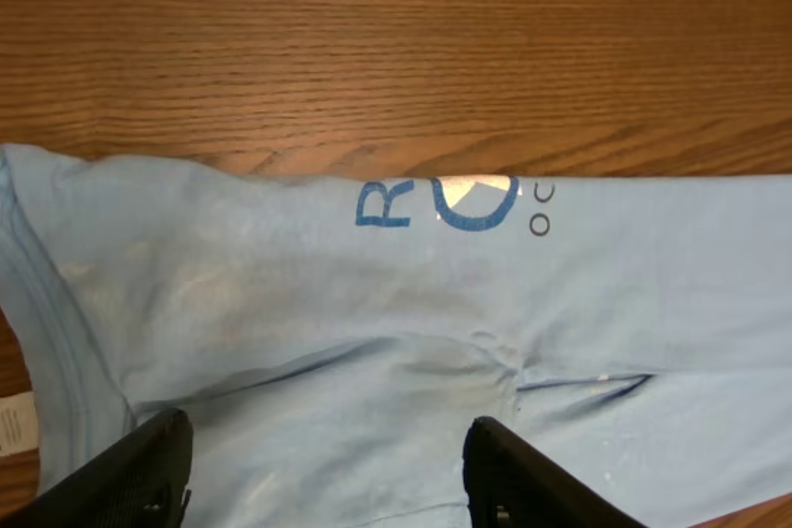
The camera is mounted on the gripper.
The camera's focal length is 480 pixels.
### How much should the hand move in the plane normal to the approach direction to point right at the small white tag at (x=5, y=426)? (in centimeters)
It's 14.9 cm left and 8.9 cm down.

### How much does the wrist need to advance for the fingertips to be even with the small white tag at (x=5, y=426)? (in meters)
The small white tag at (x=5, y=426): 0.091 m.

